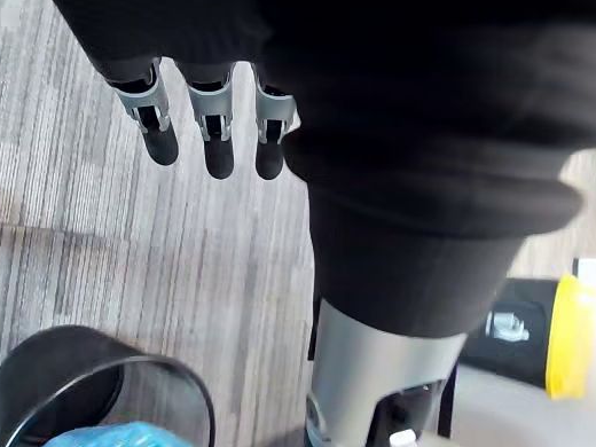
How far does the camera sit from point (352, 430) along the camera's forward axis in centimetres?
7.9

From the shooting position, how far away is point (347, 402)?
76 millimetres

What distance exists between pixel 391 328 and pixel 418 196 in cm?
2.6

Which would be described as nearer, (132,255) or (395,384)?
(395,384)

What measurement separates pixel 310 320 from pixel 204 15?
35.32 inches

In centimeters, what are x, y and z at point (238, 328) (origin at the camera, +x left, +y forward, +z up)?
(12.9, 74.8, -22.7)

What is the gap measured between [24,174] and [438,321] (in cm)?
57.8

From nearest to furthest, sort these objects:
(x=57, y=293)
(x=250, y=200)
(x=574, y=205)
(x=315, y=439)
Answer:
(x=574, y=205) → (x=315, y=439) → (x=57, y=293) → (x=250, y=200)

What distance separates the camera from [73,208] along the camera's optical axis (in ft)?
1.67

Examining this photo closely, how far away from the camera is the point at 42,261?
490 mm

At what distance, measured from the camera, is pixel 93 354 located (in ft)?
1.32

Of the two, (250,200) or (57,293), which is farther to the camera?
(250,200)

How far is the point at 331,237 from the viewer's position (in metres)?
0.07

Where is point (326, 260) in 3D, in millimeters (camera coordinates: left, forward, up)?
(-5, 69, -7)

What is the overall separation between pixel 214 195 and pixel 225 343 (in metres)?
0.31

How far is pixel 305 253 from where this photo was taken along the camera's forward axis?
88.0cm

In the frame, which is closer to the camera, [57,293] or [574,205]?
[574,205]

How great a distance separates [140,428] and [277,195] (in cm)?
55.9

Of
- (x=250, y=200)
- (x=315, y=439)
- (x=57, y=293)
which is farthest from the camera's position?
(x=250, y=200)

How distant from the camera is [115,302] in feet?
1.84

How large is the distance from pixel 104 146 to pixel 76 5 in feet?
1.78

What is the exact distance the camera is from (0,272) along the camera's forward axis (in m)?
0.46

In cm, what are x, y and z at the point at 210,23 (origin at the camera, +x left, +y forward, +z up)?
(1.7, 6.4, 3.7)
